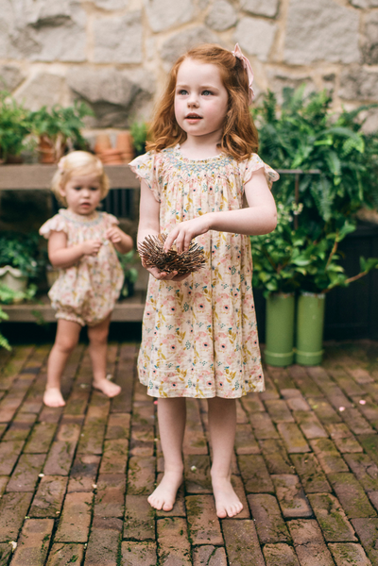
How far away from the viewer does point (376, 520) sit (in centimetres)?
193

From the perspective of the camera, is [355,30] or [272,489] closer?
[272,489]

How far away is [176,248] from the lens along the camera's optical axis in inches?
70.1

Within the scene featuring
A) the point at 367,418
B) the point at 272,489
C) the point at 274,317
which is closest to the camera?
the point at 272,489

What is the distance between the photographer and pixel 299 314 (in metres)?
3.42

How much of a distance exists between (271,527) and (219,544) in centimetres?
22

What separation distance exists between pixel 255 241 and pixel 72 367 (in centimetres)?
149

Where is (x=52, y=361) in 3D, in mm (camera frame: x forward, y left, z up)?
(2912, 791, -457)

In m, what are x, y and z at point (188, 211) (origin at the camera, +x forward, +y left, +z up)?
(1.81, 0.00, 0.26)

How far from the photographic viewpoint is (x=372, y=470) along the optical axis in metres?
2.25

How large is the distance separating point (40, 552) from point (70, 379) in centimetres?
151

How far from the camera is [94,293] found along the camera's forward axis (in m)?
2.86

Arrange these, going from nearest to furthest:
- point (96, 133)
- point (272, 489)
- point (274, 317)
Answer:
point (272, 489) < point (274, 317) < point (96, 133)

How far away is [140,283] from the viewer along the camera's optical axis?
13.8 feet

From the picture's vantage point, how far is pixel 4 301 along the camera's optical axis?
12.0 feet

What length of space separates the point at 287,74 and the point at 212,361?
9.86ft

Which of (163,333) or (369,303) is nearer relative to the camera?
(163,333)

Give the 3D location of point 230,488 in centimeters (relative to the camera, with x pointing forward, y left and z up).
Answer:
(204, -17, -83)

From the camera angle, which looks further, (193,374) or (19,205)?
(19,205)

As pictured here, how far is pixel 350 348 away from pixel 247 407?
4.06ft

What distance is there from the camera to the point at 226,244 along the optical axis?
1.82 metres

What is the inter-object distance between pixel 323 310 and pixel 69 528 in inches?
85.2

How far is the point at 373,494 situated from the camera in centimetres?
208
